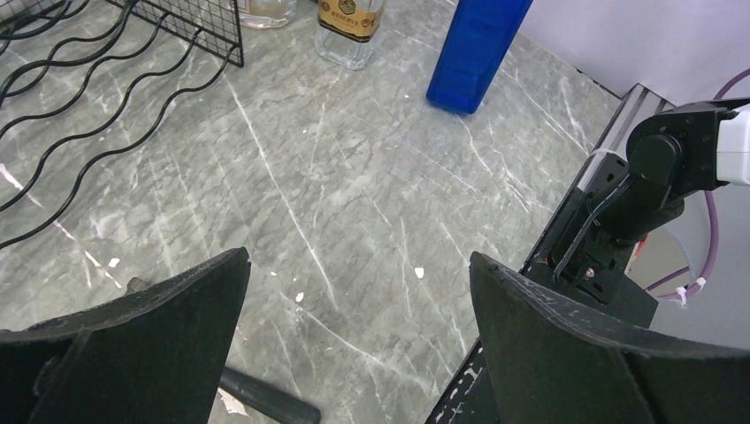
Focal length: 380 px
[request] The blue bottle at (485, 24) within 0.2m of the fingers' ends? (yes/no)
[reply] No.
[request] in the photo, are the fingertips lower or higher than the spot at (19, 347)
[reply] Higher.
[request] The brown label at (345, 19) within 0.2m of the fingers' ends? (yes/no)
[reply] No.
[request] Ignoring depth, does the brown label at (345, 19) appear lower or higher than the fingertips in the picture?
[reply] Higher.
